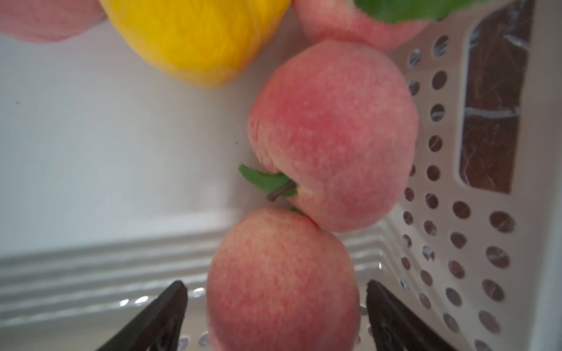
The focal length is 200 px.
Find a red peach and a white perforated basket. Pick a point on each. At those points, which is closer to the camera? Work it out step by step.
Red peach: at (332, 121), depth ~ 6.7 cm
White perforated basket: at (118, 229), depth ~ 12.6 cm
Comparison: 6.7 < 12.6
Closer to the camera: red peach
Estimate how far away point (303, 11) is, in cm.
8.2
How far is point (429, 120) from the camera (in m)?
0.11
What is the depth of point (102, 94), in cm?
11.3
